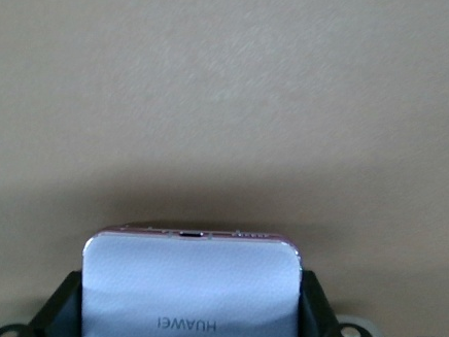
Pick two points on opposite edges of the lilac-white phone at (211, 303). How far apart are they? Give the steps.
Real span ≈ 7.0 cm
Edges: (83, 301), (297, 306)
Apparent span = √((297 - 83)² + (306 - 301)²) = 214 px
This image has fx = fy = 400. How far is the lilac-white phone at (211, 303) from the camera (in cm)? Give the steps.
Depth = focal length × real span / apparent span = 400 × 7.0 / 214 = 13.1 cm
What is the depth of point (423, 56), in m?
0.15
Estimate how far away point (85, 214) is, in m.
0.15
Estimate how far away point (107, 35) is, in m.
0.15
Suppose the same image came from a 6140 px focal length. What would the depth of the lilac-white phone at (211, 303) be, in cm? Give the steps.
Depth = focal length × real span / apparent span = 6140 × 7.0 / 214 = 200.8 cm
